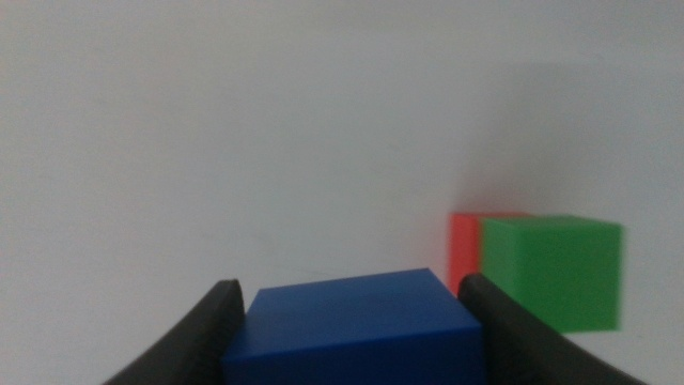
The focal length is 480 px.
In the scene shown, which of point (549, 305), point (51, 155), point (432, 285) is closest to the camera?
point (432, 285)

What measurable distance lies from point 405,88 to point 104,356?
26.3 cm

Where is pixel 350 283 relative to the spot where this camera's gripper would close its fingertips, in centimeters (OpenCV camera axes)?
(-0.1, 0.2, 5.4)

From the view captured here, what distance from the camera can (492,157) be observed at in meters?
0.32

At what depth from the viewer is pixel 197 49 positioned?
0.30m

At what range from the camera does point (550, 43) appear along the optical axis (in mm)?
325

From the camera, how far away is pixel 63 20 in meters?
0.30

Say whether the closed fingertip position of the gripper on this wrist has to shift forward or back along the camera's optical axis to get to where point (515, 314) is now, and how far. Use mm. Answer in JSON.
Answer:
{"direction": "back", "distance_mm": 25}

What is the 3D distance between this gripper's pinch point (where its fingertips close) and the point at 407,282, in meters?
0.04

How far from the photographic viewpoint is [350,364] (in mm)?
101

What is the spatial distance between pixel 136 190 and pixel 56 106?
69 mm

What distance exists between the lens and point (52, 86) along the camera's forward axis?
0.976 feet

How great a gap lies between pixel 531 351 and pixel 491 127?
260 millimetres

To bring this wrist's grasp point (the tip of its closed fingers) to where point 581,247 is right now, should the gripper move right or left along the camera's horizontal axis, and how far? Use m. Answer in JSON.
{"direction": "right", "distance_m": 0.109}

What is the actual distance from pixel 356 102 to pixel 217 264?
0.14m

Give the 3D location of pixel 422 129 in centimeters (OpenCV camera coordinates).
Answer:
(5.3, -4.1, 31.8)

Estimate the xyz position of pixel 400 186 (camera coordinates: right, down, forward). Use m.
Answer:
(0.039, -0.004, 0.319)

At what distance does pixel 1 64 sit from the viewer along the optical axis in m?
0.29

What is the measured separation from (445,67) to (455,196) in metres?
0.08

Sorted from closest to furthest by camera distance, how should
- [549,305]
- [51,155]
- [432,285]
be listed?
[432,285] → [549,305] → [51,155]

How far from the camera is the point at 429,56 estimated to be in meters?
0.32

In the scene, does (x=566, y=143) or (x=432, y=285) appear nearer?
(x=432, y=285)

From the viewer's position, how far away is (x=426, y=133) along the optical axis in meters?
0.32

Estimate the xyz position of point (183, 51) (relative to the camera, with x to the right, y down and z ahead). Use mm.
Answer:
(-99, -88, 303)

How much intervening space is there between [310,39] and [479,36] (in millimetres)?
110

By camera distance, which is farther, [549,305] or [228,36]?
[228,36]

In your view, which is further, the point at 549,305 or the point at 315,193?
the point at 315,193
